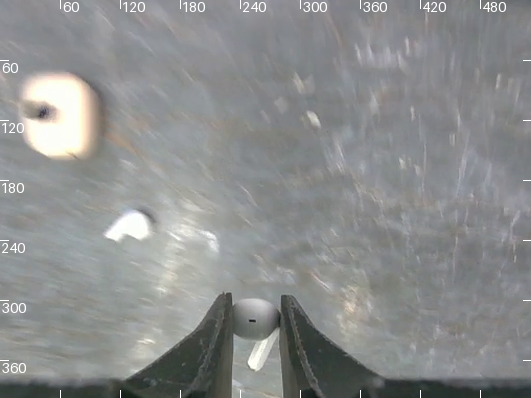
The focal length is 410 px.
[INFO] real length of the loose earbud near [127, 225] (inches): 1.3
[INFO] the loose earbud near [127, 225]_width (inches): 0.7
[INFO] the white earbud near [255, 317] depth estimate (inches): 5.2
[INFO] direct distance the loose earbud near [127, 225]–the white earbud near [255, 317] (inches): 6.8
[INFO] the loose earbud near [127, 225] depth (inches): 10.8
